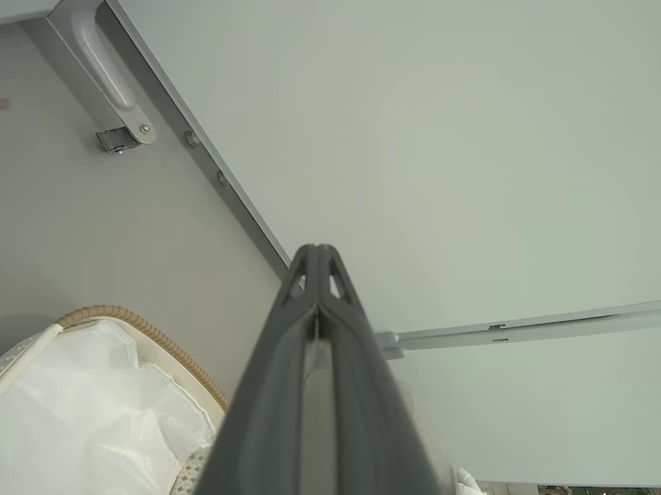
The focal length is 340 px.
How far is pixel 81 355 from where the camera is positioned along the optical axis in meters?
0.35

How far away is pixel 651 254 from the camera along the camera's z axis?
0.63 meters

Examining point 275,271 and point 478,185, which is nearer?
point 478,185

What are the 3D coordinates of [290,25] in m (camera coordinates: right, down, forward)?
(-0.059, -0.331, 0.481)

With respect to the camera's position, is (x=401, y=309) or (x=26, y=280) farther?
(x=401, y=309)

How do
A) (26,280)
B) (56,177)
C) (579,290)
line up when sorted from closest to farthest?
(26,280) → (56,177) → (579,290)

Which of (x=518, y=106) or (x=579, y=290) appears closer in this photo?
(x=518, y=106)

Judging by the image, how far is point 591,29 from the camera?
424 mm

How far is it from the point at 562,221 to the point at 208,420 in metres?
0.66

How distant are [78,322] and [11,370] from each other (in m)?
0.07

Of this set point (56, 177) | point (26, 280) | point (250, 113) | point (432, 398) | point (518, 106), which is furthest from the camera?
point (432, 398)

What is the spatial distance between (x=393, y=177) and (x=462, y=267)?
0.26 metres

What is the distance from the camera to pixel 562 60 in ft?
1.49

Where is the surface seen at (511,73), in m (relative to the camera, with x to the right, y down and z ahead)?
(0.256, -0.247, 0.477)

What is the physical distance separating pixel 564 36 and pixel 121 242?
693 millimetres

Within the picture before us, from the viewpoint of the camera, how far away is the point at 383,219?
0.68 metres

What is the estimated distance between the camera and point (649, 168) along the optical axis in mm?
525

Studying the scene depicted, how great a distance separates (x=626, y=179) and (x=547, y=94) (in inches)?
7.97

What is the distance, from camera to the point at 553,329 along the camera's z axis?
2.639 ft

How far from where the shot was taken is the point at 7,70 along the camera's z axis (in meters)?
0.40

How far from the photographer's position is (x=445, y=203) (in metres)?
0.64

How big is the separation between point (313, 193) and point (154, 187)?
297 millimetres

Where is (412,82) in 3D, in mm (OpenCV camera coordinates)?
(124, -251, 510)
